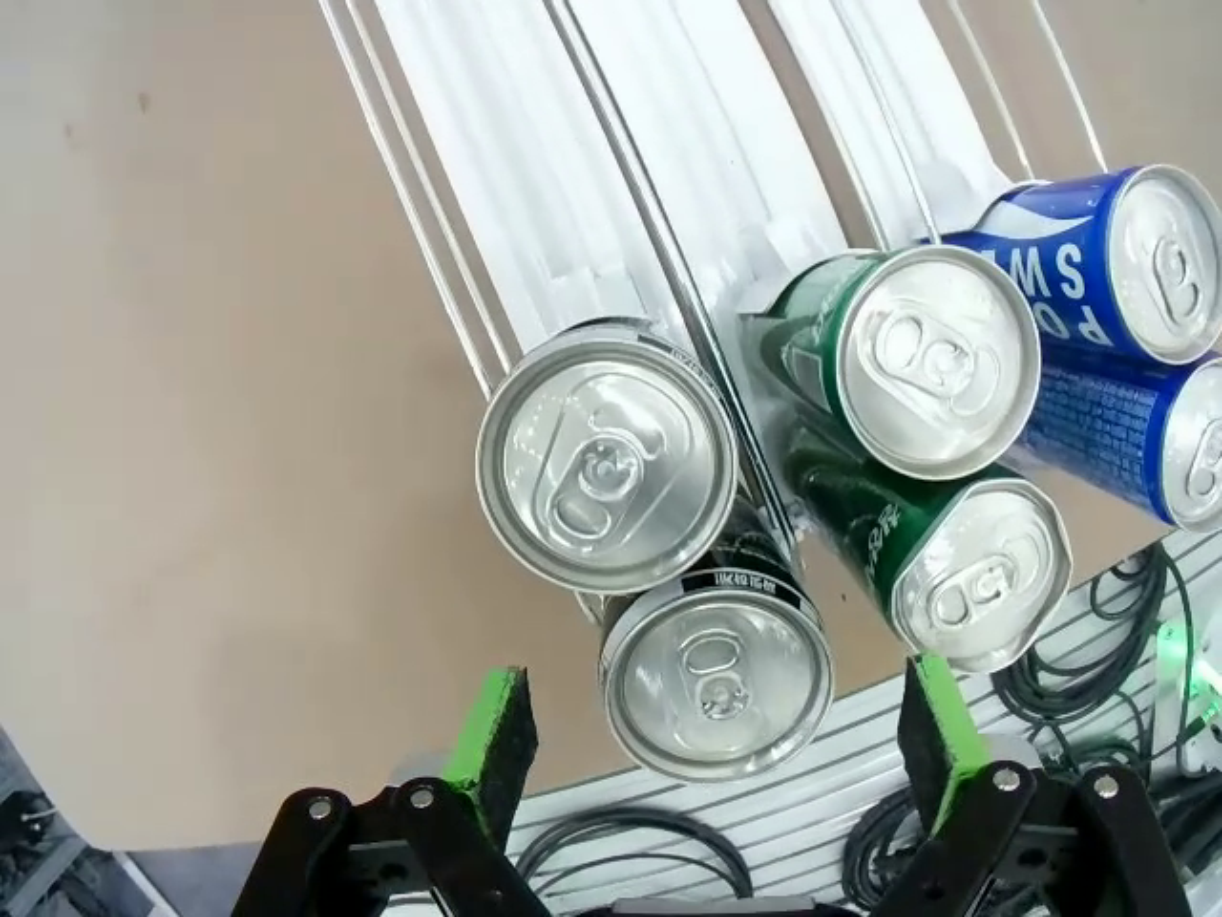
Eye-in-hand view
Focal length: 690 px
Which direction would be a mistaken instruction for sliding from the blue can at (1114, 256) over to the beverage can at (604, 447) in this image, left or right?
right
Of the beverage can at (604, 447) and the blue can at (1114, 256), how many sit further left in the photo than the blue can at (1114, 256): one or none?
one
